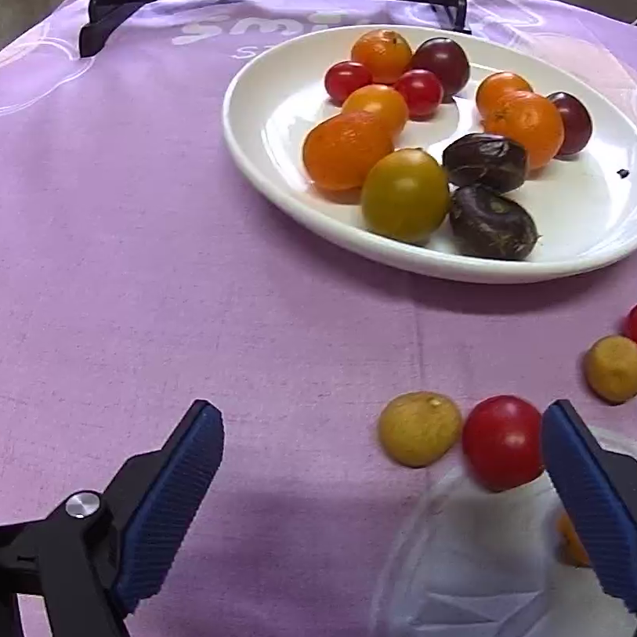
**Question:** In standard image pixel coordinates, would the check x(the red tomato at pixel (502, 426)) > x(the orange fruit at pixel (341, 150)) pass?
**Answer:** Yes

**Question:** Suppose the picture is rotated 270 degrees clockwise. Is the small yellow fruit at pixel (419, 426) then in the top or bottom half?
**Answer:** Top

**Question:** With pixel x growing to the right, is the x of the red tomato at pixel (502, 426) minus the x of the orange fruit at pixel (341, 150) negative or positive?
**Answer:** Positive

